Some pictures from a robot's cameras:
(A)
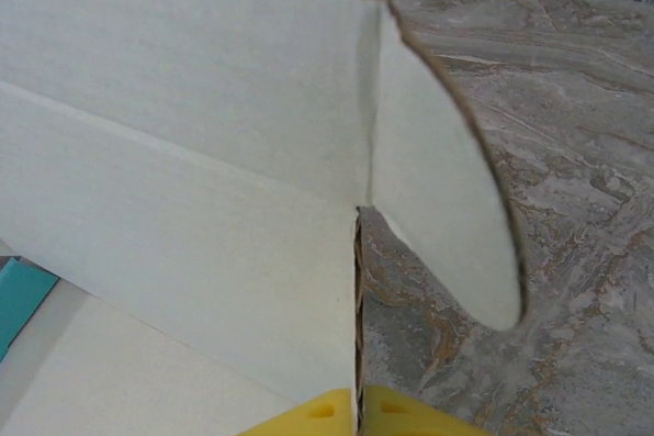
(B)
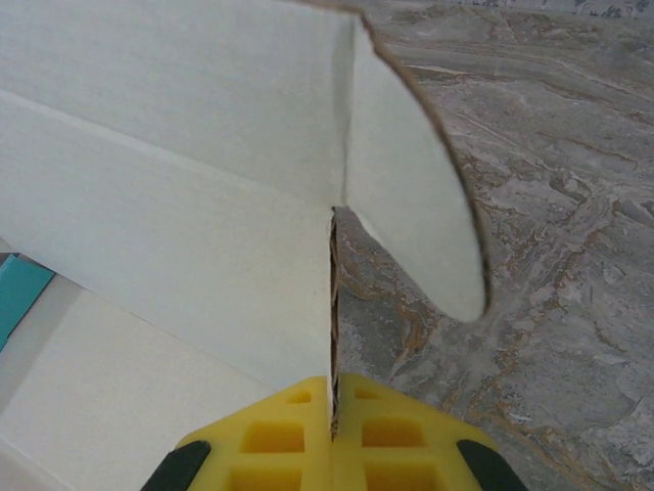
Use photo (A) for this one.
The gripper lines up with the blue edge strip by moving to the left.
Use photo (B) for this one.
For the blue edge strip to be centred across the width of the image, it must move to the right.
